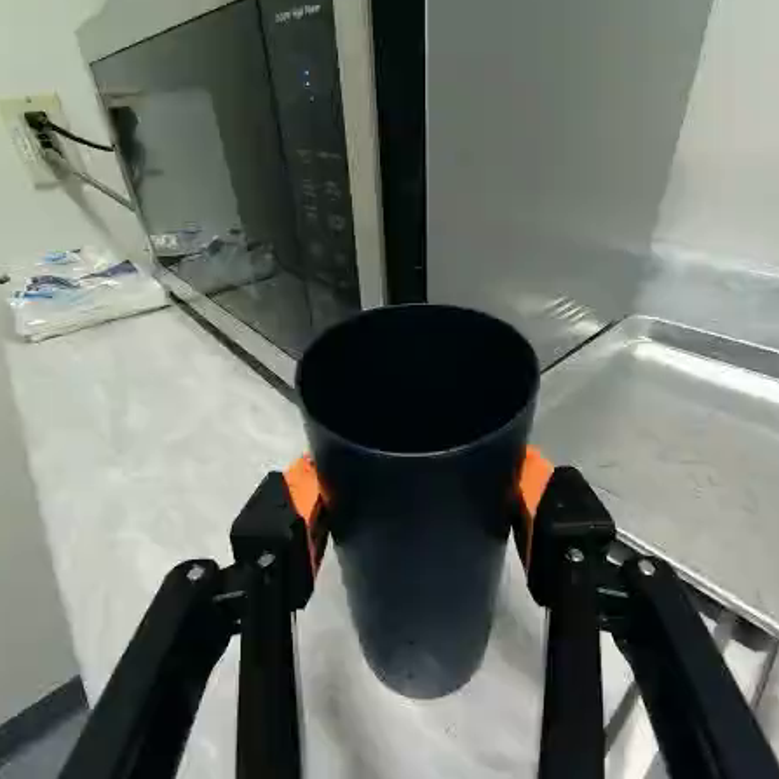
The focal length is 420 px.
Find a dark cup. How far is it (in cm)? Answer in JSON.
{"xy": [419, 394], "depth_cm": 17.1}
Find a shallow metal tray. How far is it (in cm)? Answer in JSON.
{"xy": [736, 457], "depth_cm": 33.6}
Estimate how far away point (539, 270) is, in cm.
31.5
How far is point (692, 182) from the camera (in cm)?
45.8
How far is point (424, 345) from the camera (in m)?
0.161
